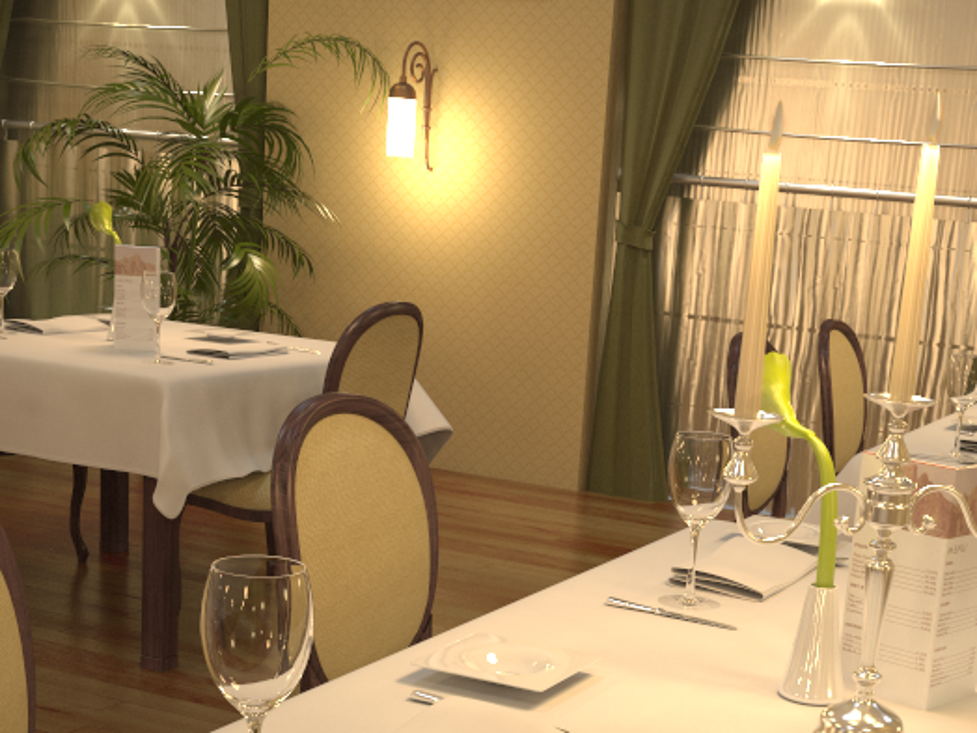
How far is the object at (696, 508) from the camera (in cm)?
220.5
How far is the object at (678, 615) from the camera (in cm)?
215.3
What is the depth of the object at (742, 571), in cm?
240.9
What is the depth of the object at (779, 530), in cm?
266.3
